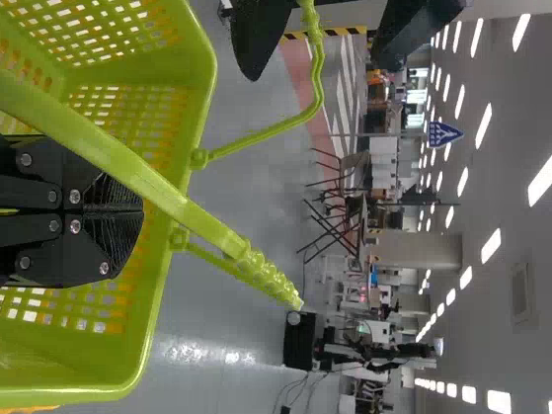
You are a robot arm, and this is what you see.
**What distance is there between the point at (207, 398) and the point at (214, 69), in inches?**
About 99.1 in apart.

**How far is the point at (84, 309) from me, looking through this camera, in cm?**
The point at (84, 309) sits about 34.0 cm away.

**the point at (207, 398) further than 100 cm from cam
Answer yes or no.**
yes

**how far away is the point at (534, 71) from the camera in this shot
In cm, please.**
466.7 cm or so.

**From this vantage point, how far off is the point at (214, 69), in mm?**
The point at (214, 69) sits about 423 mm away.

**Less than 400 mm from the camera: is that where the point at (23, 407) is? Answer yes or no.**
yes

